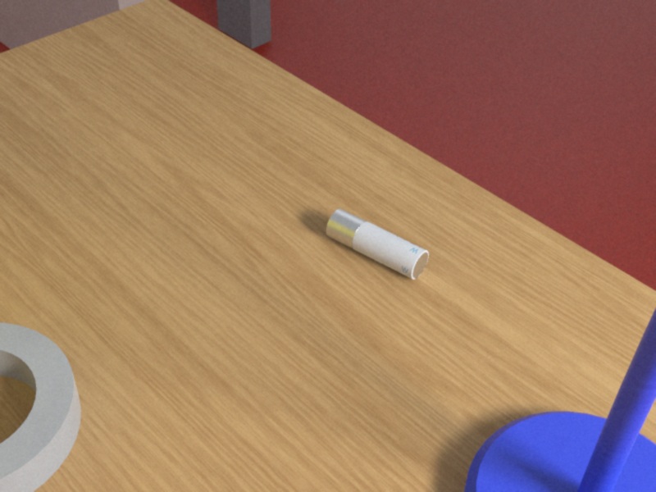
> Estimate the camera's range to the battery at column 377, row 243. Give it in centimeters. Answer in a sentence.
Relative to the camera, the battery at column 377, row 243 sits at a depth of 58.3 centimeters.
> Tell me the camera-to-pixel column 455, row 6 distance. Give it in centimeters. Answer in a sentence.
The camera is separated from pixel column 455, row 6 by 258.9 centimeters.
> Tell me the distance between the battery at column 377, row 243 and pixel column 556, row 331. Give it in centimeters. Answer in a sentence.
The distance from the battery at column 377, row 243 to pixel column 556, row 331 is 12.7 centimeters.
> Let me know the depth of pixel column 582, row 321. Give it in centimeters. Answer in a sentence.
The camera is separated from pixel column 582, row 321 by 56.0 centimeters.
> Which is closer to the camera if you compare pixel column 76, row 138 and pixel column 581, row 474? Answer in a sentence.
Looking at pixel column 76, row 138 and pixel column 581, row 474, the camera sits closer to pixel column 581, row 474.
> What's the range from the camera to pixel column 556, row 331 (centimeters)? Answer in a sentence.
The z-distance from the camera to pixel column 556, row 331 is 55.3 centimeters.
